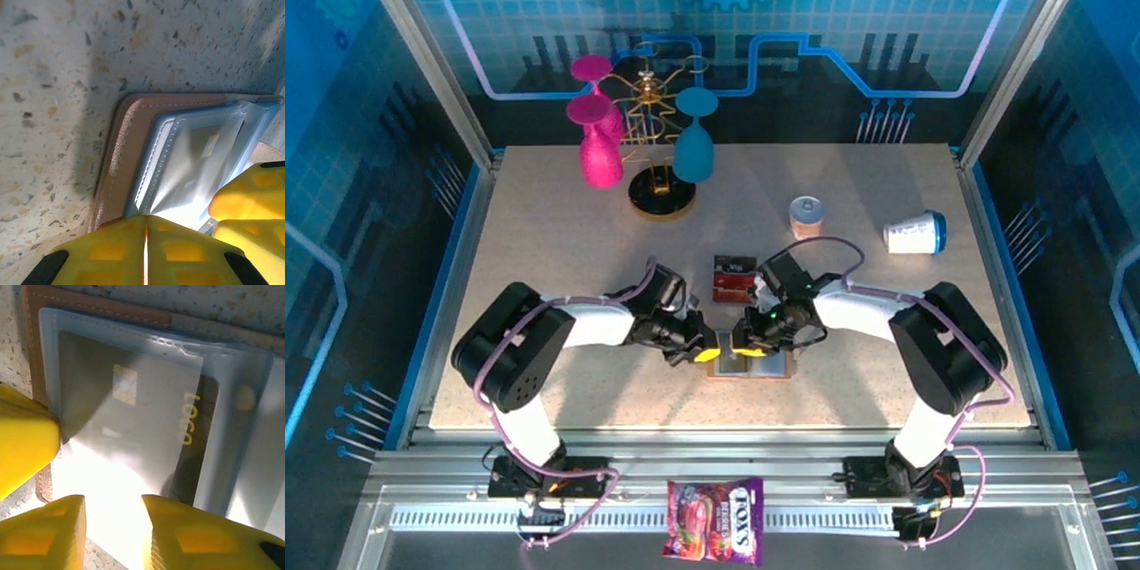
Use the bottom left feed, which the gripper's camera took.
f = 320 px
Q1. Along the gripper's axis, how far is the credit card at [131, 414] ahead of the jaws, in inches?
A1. ~0.5 inches

